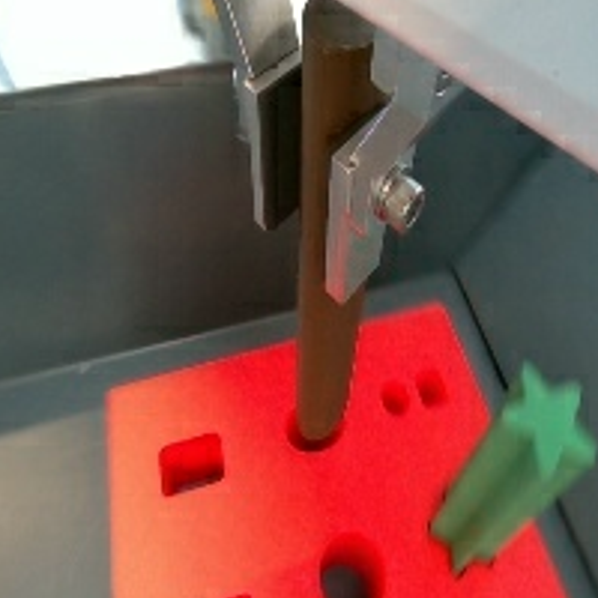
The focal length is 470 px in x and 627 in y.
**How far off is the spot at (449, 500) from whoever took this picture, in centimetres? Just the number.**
23.1

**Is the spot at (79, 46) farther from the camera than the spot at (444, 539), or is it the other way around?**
spot at (79, 46)

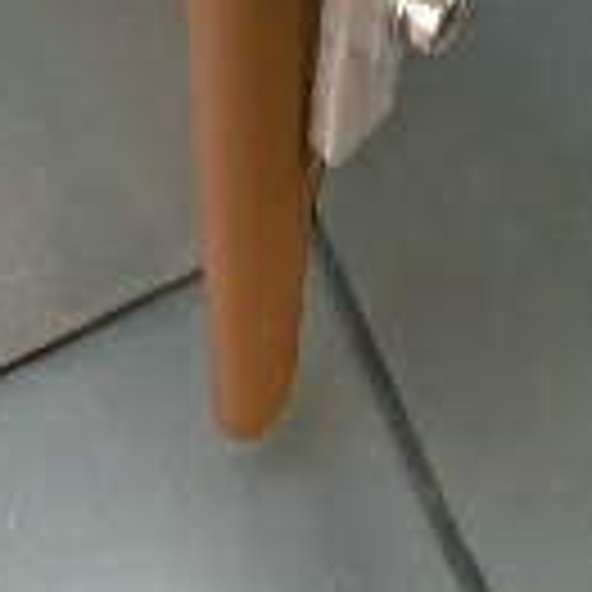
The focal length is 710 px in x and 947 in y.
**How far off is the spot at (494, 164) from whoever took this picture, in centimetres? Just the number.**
25.4

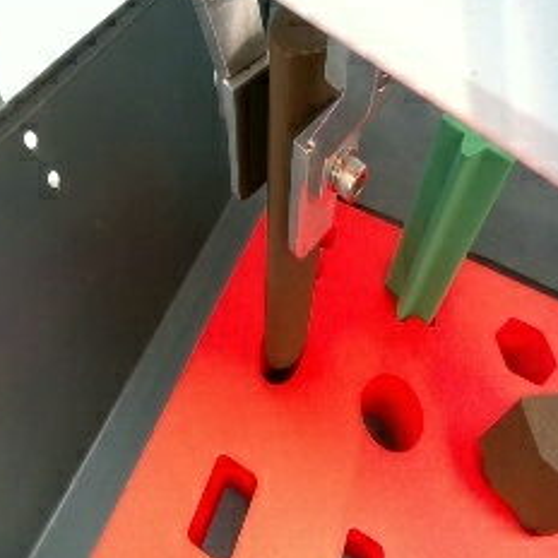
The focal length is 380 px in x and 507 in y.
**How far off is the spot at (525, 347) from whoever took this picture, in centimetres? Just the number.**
25.6

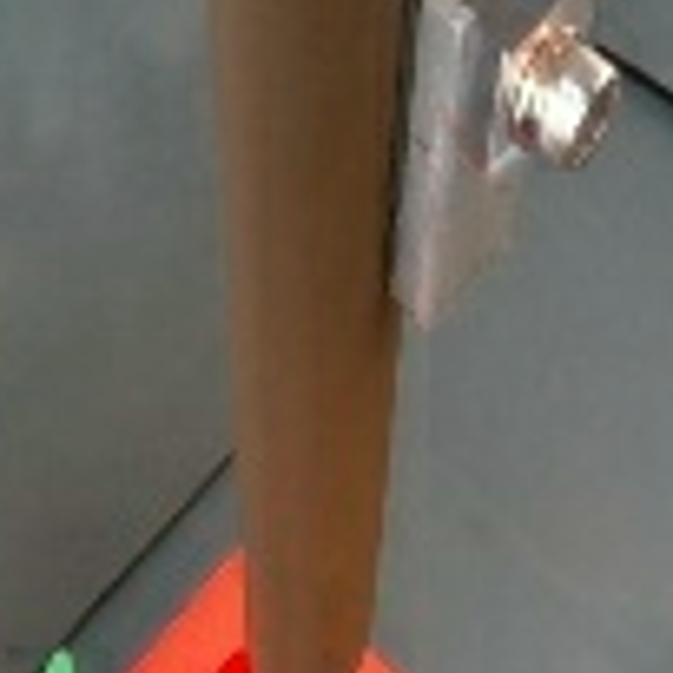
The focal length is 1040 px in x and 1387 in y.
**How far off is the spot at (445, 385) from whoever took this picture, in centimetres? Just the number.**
52.7

